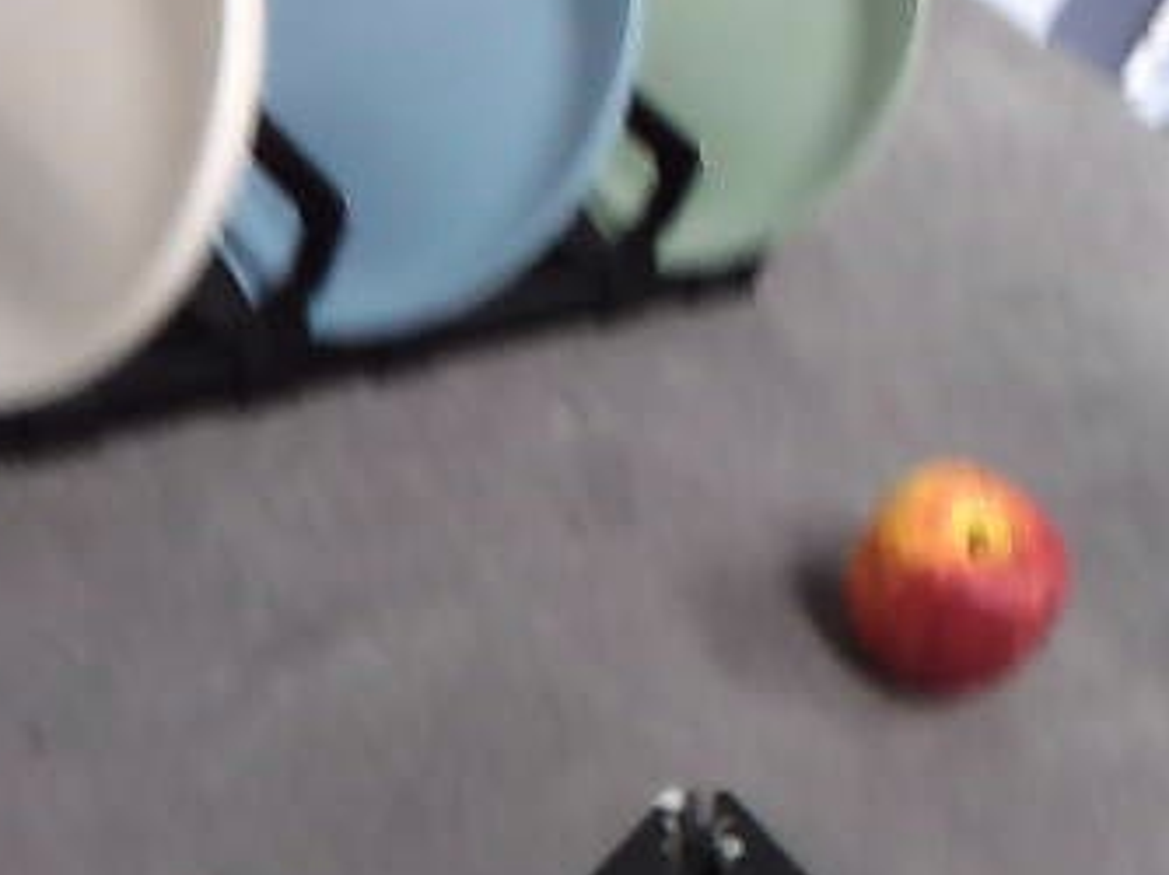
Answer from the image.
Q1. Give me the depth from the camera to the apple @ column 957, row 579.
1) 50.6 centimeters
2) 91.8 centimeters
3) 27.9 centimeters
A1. 1

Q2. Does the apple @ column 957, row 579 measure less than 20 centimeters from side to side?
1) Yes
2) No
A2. 1

